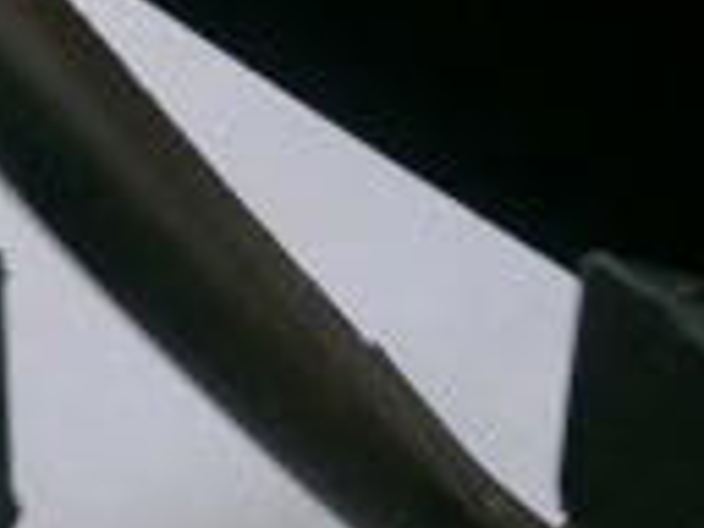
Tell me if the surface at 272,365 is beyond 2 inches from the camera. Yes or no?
Yes
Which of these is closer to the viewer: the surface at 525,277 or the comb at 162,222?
comb at 162,222
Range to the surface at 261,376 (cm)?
10.1
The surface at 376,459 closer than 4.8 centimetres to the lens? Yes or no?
No
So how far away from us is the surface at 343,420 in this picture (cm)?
10.3
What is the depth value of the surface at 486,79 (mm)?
1214
